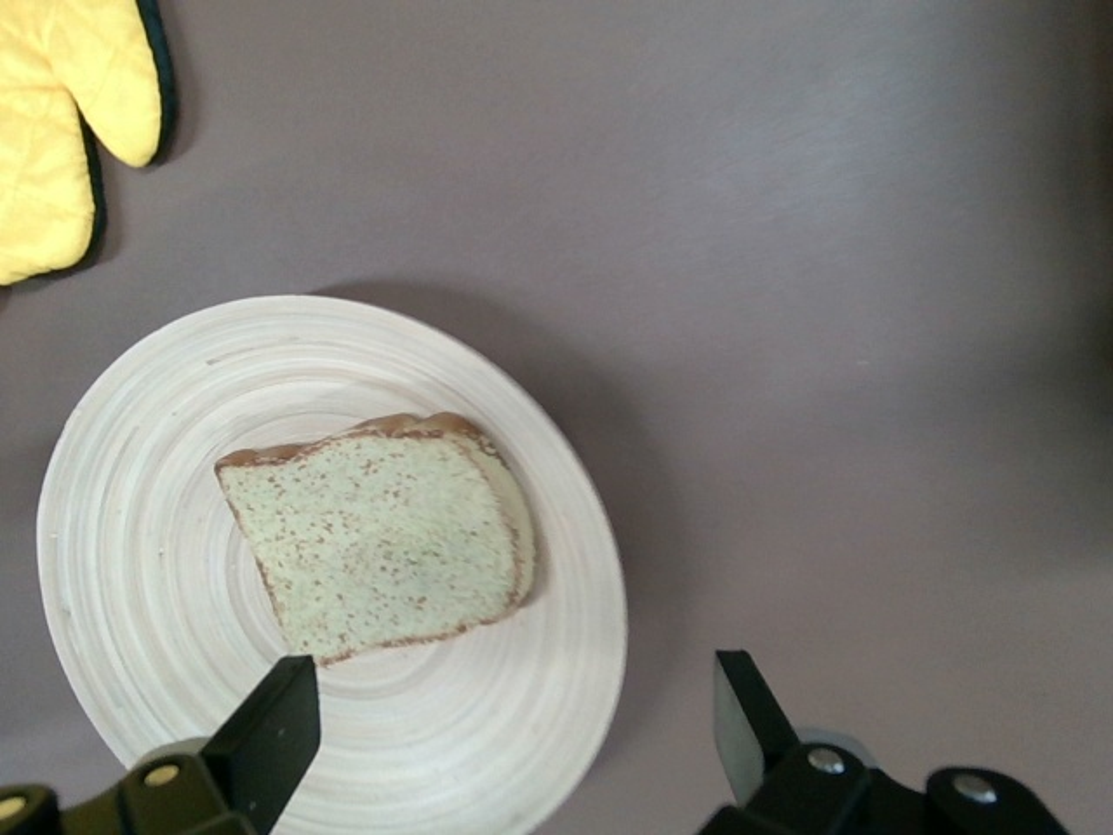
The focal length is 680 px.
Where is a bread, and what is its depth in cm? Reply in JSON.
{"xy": [385, 540], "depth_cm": 32.0}
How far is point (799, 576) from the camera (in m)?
0.328
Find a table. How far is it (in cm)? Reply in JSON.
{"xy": [837, 261], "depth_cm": 29.9}
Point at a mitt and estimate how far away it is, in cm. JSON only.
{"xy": [63, 120], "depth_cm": 32.7}
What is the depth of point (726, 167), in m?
0.298
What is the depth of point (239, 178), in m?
0.334
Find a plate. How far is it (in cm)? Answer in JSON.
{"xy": [157, 590], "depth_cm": 35.5}
